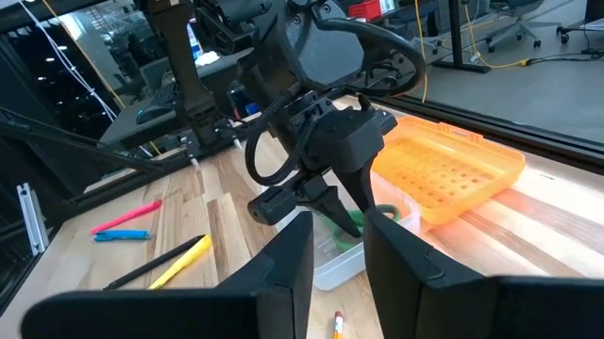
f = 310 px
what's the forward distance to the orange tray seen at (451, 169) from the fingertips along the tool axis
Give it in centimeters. 27 cm
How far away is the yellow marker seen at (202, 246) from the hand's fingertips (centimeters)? 36 cm
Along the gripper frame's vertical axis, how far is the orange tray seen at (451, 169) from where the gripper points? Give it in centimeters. 8 cm down
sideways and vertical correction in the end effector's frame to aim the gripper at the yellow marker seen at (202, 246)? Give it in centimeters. 15 cm to the left and 19 cm down
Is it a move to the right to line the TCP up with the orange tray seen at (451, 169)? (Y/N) Y
